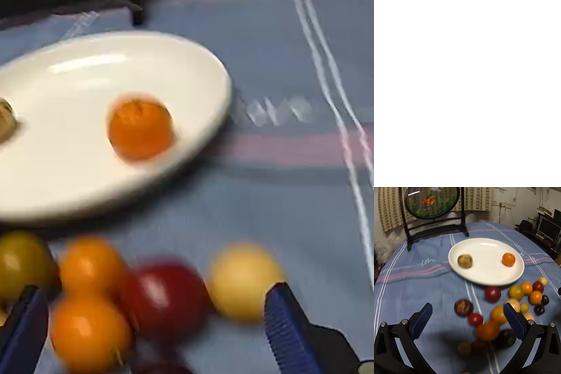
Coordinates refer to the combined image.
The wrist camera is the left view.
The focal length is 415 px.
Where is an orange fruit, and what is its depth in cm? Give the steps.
Position in the image: (139, 127)
Opposite edges: (109, 140), (170, 112)
Apparent span = √((170 - 109)² + (140 - 112)²) = 67 px
Actual span ≈ 4.6 cm
Depth = focal length × actual span / apparent span = 415 × 4.6 / 67 = 28.5 cm
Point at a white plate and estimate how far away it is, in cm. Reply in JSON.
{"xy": [205, 71], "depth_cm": 34.0}
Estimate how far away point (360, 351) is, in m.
0.17
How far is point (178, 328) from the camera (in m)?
0.18
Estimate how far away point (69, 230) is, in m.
0.26
